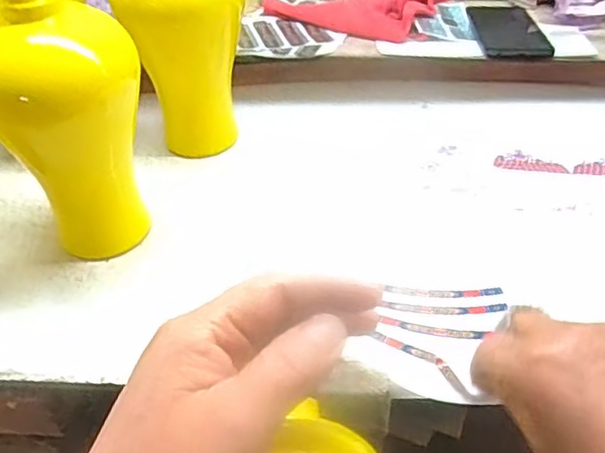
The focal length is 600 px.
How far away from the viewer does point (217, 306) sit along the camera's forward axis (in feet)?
0.721

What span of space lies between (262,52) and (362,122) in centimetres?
15.7

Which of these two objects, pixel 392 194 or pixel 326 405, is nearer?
pixel 326 405

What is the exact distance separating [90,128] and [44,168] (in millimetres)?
44

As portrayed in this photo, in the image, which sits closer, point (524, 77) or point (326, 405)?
point (326, 405)

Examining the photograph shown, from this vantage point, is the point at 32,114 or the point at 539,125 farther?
the point at 539,125

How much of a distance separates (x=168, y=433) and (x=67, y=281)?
294 millimetres

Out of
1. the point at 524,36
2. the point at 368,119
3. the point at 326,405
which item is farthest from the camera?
the point at 524,36

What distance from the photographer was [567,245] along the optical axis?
464 millimetres

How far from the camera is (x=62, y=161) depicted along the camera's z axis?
411 mm

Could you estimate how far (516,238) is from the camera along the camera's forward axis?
47.4 cm

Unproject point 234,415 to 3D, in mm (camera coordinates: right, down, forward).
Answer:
(-22, 61, 191)

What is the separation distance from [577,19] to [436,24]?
0.193 meters

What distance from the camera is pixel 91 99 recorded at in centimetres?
38.8

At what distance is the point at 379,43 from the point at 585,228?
1.084ft

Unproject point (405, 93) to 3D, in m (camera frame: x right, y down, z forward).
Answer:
(0.106, -0.137, 0.626)

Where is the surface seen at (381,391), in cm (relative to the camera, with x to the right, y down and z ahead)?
(4.4, 9.2, 33.1)

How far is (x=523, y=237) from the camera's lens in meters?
0.475

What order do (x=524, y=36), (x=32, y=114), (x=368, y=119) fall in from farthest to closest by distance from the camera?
(x=524, y=36) → (x=368, y=119) → (x=32, y=114)

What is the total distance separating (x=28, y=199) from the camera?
51.9 cm

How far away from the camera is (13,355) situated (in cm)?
39.6

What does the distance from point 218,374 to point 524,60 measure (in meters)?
0.568

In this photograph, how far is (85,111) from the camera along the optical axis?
0.392 metres
